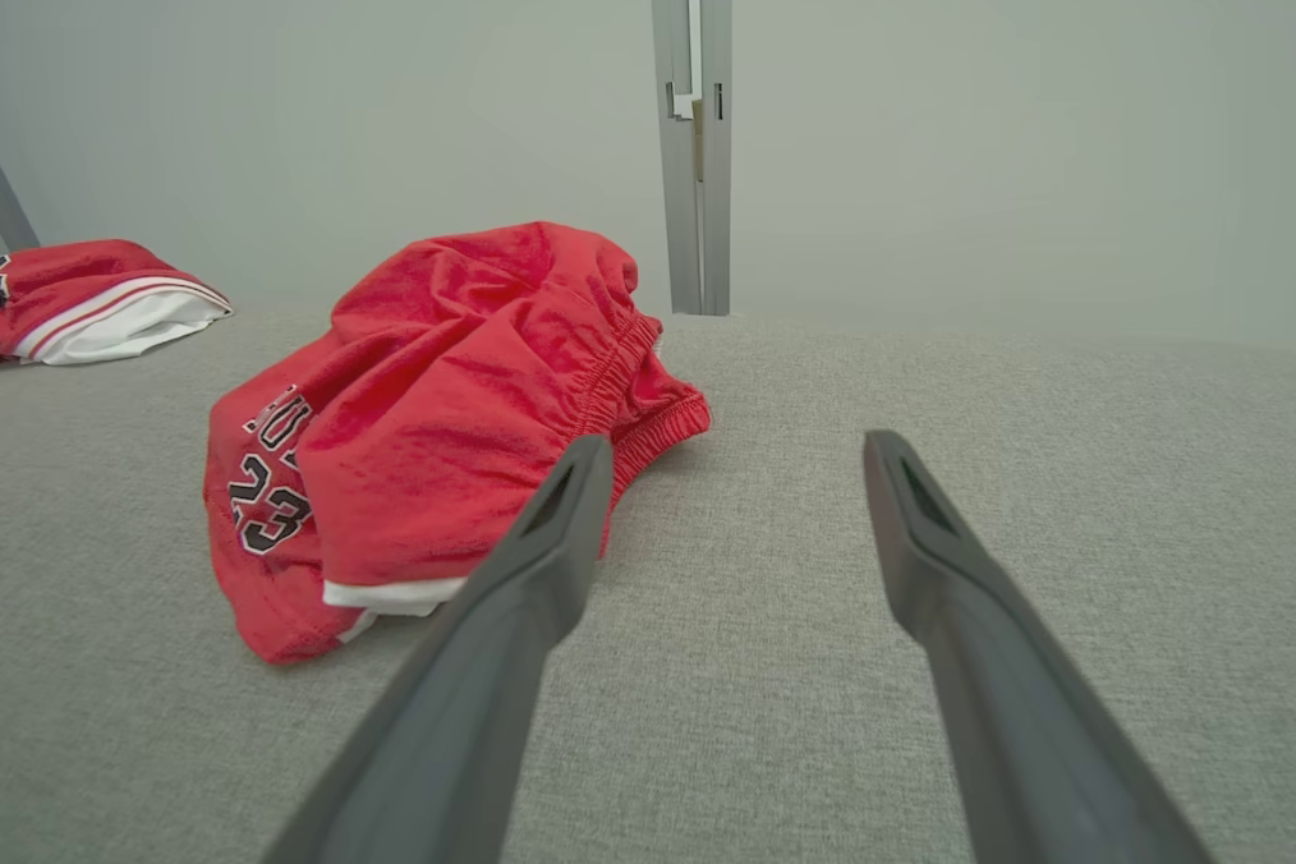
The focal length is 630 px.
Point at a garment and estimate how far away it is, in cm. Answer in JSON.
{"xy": [386, 444], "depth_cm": 21.2}
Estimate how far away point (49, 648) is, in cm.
22.4
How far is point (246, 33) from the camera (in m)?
0.700
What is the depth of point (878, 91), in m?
0.640
